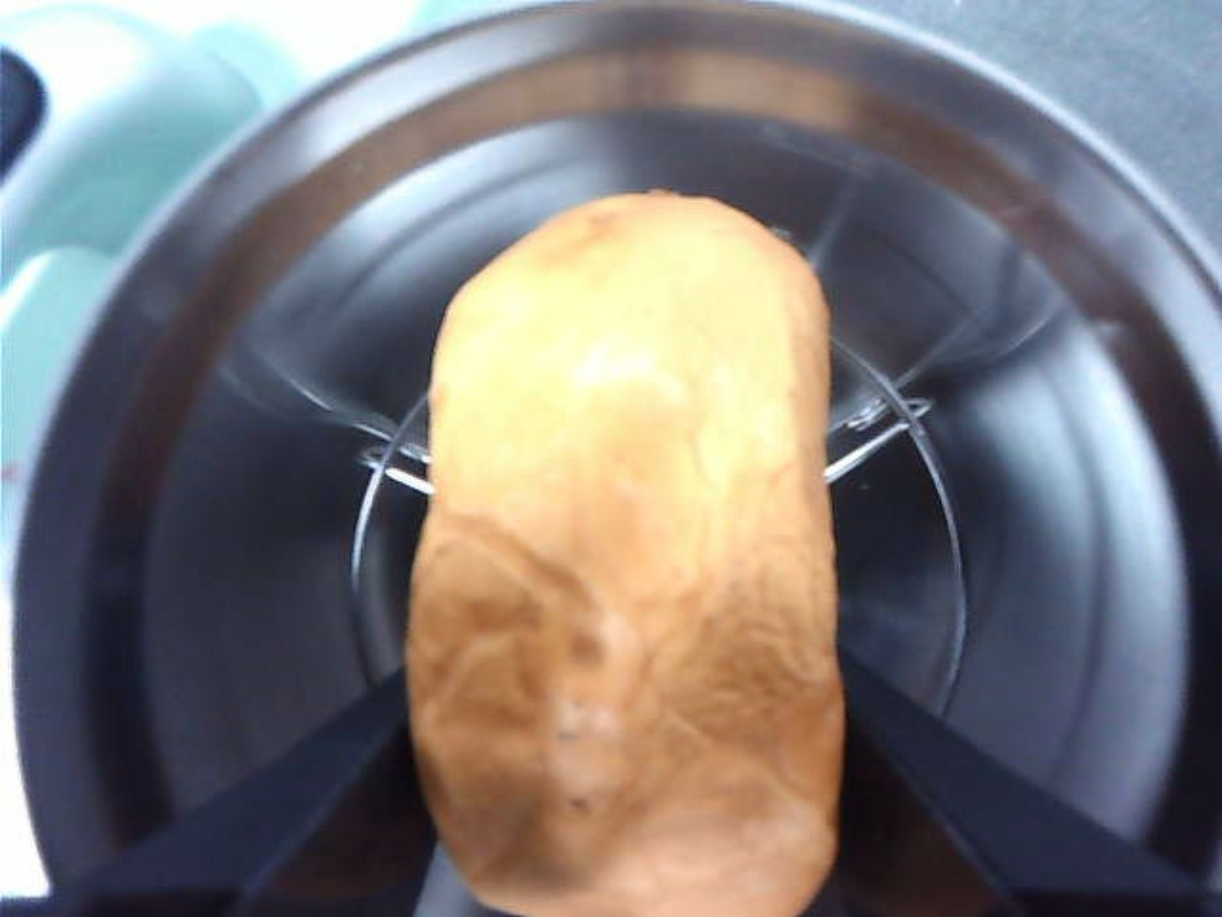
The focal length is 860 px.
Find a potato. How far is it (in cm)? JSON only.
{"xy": [631, 553], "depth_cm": 7.9}
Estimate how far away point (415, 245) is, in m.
0.140
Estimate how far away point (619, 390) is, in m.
0.082
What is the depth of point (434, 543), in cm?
8.5
